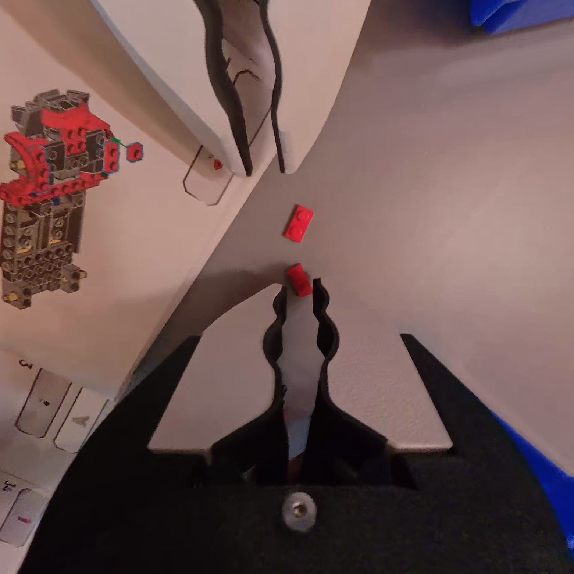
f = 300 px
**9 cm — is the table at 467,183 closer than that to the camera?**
no

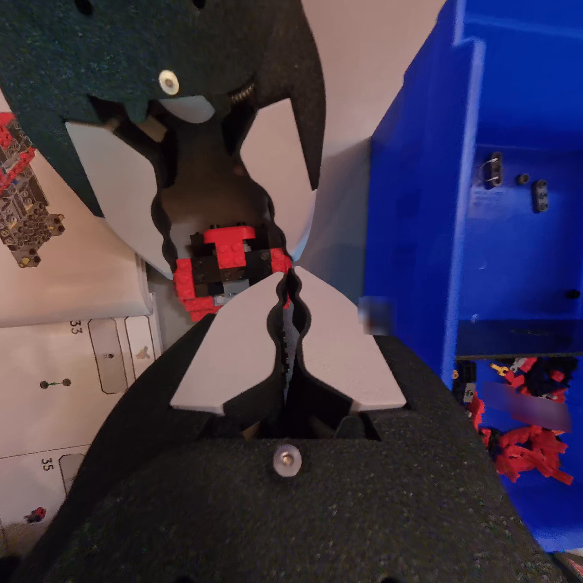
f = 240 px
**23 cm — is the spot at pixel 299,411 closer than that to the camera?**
yes

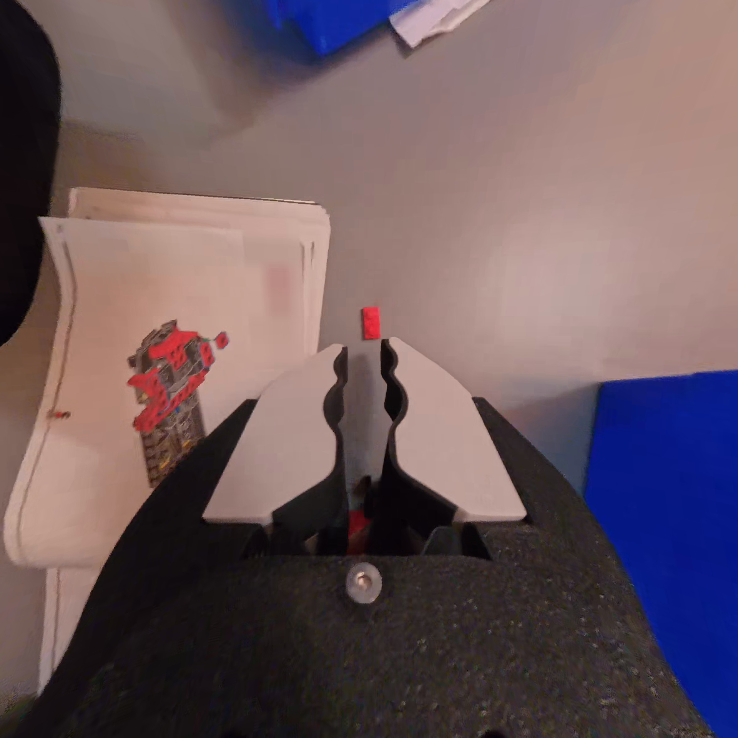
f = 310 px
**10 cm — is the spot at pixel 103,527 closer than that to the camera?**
no

